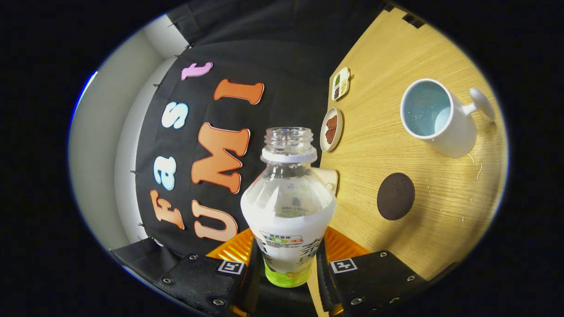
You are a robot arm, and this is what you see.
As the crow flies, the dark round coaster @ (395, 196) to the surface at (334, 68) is 0.969 m.
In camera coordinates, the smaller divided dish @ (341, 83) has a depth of 0.585 m.
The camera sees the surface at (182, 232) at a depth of 0.754 m.
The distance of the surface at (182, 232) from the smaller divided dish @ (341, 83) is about 1.388 m.
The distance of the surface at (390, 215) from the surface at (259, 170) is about 0.631 m.
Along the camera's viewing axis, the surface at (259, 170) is 0.759 m out.
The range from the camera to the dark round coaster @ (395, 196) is 0.224 m.
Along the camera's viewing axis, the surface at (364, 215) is 0.299 m out.
